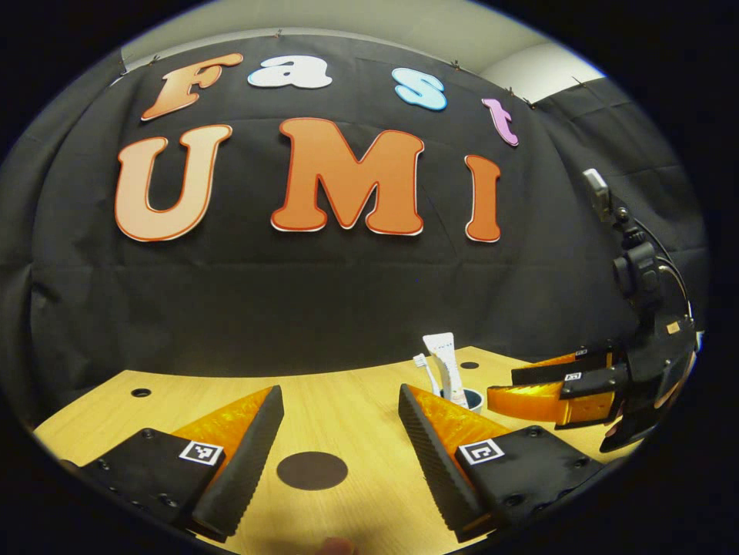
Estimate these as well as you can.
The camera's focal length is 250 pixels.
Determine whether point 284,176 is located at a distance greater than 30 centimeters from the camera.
Yes
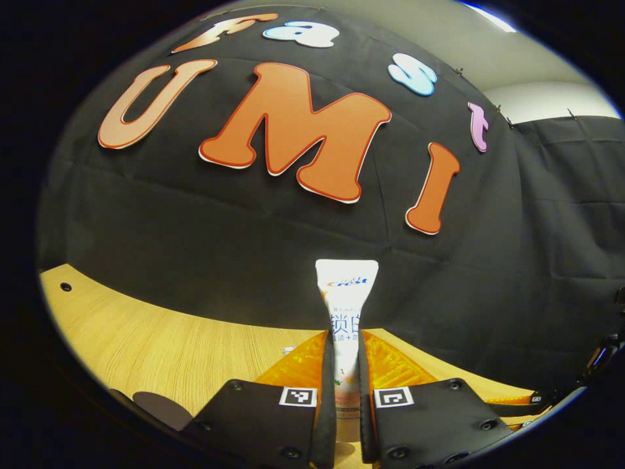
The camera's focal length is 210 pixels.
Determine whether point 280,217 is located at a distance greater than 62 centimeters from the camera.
No
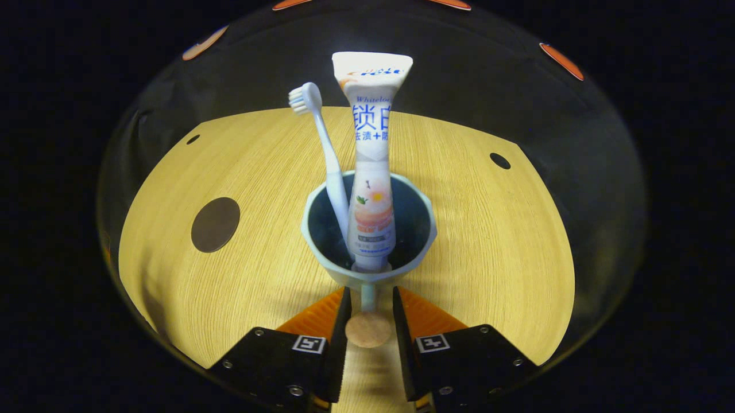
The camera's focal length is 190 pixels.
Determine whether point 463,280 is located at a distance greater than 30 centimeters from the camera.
No
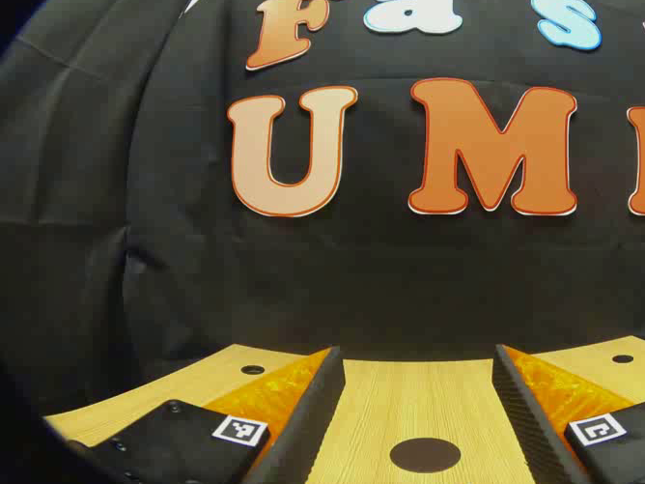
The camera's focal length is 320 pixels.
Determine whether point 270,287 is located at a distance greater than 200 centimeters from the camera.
No
